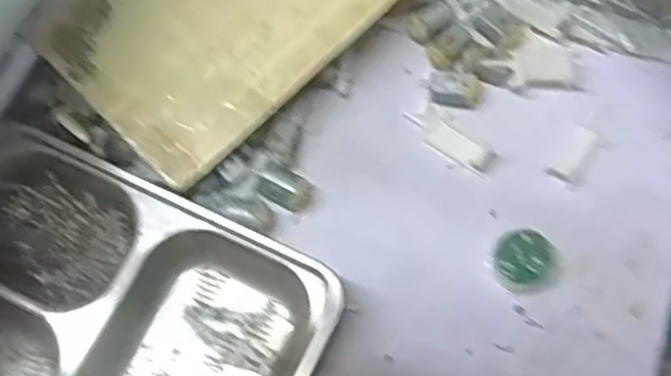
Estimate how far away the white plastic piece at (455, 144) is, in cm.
42.5
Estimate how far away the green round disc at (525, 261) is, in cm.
39.8
